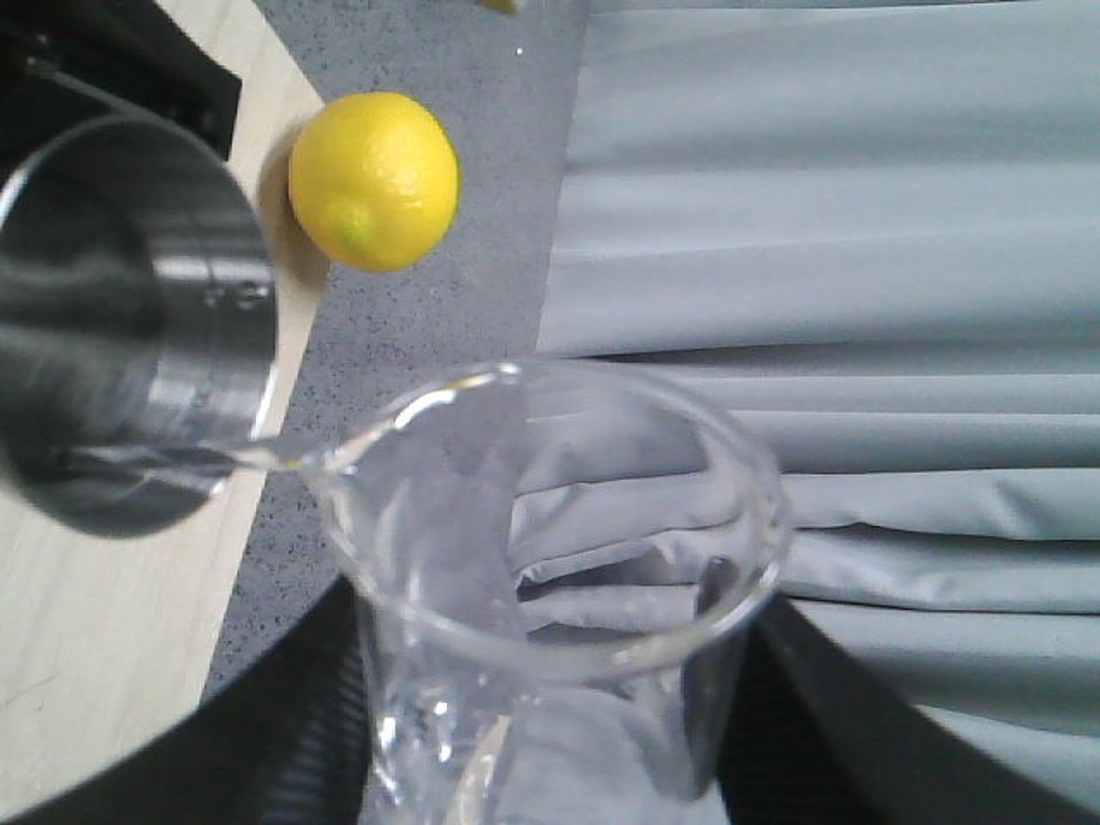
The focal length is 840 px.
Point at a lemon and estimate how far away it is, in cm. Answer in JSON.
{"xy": [372, 158], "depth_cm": 30.6}
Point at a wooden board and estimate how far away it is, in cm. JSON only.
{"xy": [109, 623], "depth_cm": 26.3}
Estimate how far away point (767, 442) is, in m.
0.605
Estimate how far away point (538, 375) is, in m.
0.104
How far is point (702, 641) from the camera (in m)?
0.067
